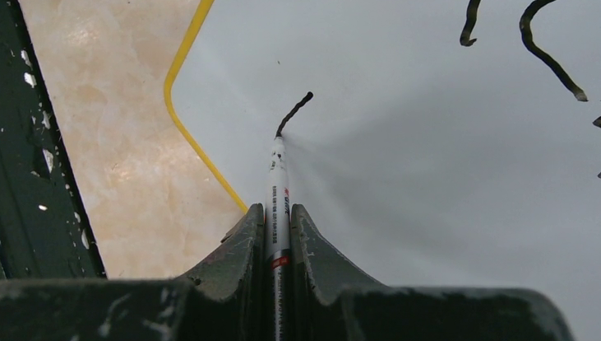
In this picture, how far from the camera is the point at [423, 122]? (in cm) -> Approx. 14.4 cm.
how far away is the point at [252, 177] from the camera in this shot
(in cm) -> Approx. 22.0 cm.
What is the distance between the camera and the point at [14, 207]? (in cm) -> Approx. 25.7 cm.
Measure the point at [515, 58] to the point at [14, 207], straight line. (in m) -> Approx. 0.323 m.
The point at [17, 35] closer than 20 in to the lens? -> Yes.
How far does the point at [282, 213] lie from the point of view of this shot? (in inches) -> Approx. 4.9 in.
